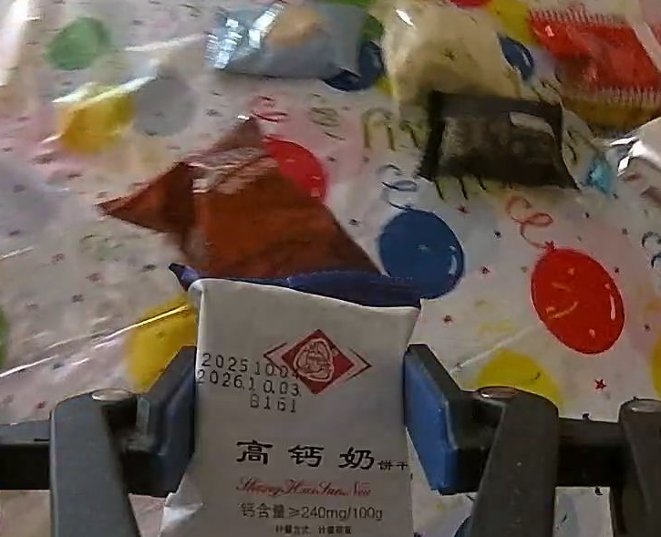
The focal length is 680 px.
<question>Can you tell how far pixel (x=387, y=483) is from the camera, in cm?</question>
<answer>14.3</answer>
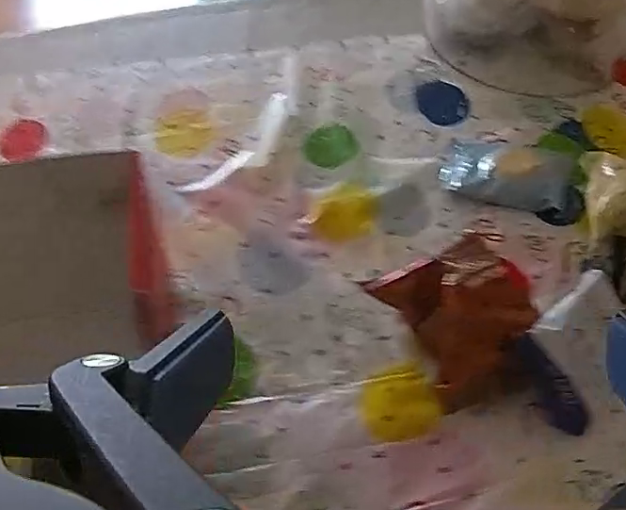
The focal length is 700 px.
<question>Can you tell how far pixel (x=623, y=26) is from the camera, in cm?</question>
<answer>48.7</answer>
